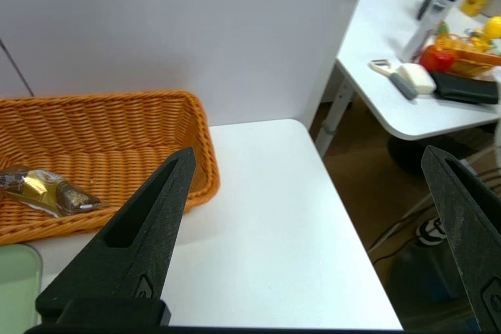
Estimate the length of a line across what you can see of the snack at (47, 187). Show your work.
True size ≈ 4.7 cm
Opposite edges: (38, 210), (53, 173)
Size in the image = √((53 − 38)² + (210 − 173)²) = 40 px
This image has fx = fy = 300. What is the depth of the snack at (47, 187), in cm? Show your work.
Depth = focal length × true size ÷ size in the image = 300 × 4.7 ÷ 40 = 35.2 cm
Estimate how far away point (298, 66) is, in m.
0.479
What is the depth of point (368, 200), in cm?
145.9
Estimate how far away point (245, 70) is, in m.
0.454
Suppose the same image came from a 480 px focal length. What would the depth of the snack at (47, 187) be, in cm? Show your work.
Depth = focal length × true size ÷ size in the image = 480 × 4.7 ÷ 40 = 56.4 cm
